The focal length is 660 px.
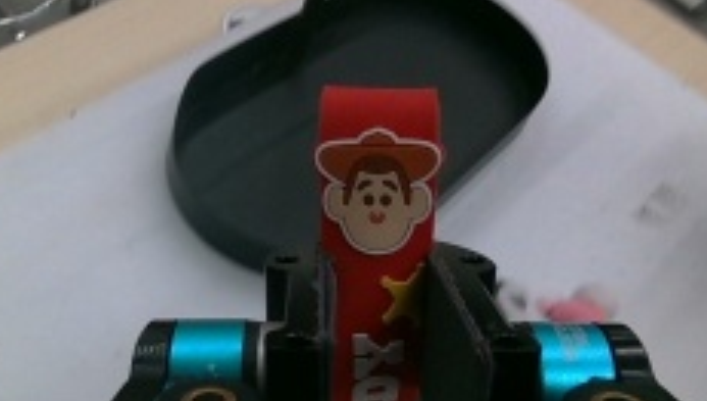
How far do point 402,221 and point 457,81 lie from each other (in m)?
0.41

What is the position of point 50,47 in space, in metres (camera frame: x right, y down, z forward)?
(-0.200, -0.101, 0.433)

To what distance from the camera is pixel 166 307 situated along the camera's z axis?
0.33 meters

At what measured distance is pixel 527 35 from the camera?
502 mm

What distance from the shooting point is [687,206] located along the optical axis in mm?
478

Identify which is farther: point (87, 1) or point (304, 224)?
point (87, 1)

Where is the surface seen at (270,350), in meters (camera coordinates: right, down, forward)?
(-0.010, 0.017, 0.074)

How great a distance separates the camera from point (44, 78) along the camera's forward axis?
41.4 centimetres

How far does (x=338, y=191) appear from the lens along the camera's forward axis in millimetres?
97

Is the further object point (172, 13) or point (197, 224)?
point (172, 13)

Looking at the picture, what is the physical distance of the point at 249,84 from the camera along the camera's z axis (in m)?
0.43

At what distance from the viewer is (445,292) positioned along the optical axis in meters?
0.09

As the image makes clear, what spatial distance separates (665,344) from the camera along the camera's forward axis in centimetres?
39.5

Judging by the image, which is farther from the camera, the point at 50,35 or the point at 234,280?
the point at 50,35

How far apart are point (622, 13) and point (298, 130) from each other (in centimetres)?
38.5

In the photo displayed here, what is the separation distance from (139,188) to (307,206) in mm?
96

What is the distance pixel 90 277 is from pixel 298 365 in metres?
0.28

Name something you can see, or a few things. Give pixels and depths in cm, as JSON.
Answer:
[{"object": "red strap", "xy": [374, 344], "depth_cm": 10.4}, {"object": "black oval tray", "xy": [273, 130], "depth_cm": 41.6}]
